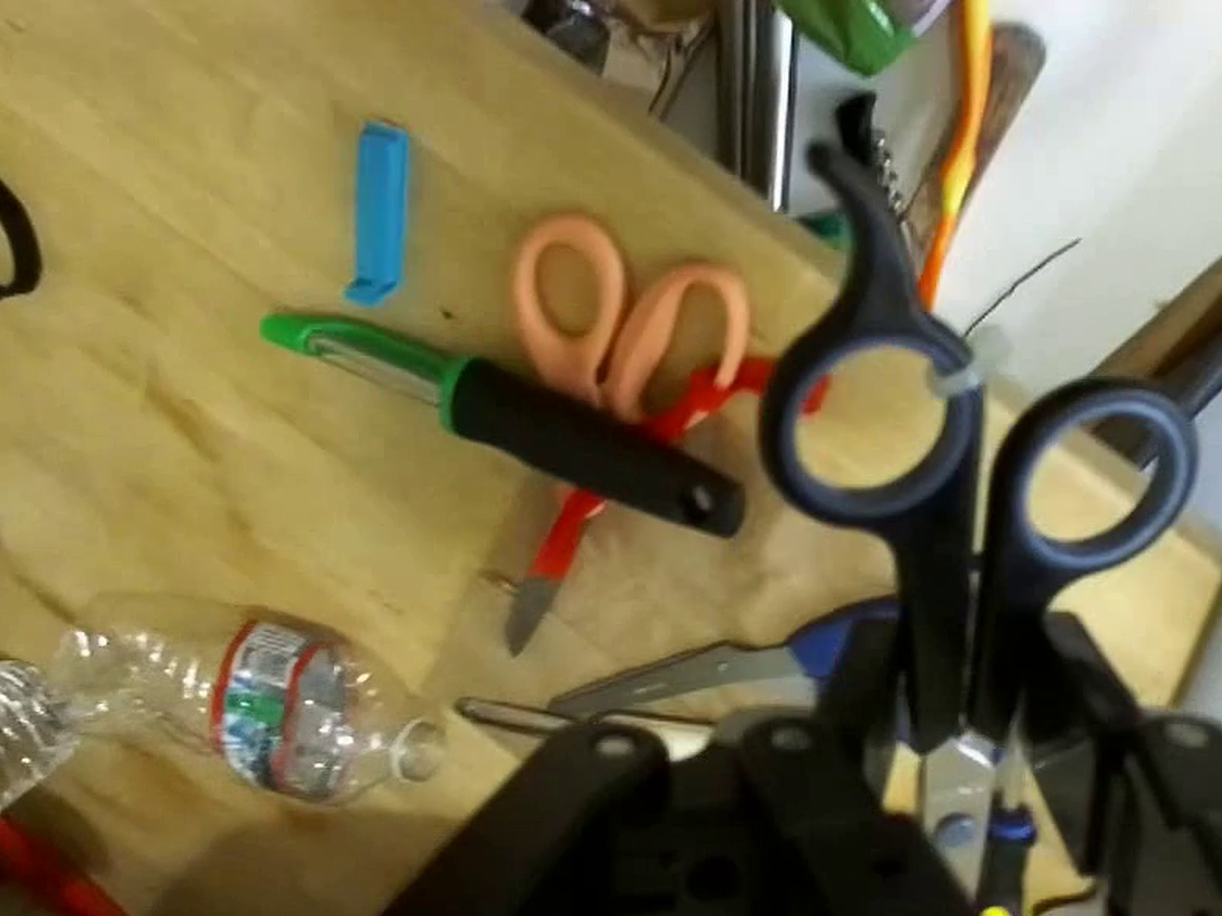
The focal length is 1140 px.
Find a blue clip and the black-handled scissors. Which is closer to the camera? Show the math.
Blue clip: at (383, 142), depth ≈ 37.8 cm
Black-handled scissors: at (916, 509), depth ≈ 15.3 cm
Comparison: 15.3 < 37.8
Closer to the camera: black-handled scissors
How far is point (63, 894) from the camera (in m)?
0.739
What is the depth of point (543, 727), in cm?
50.2
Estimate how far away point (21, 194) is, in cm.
45.6
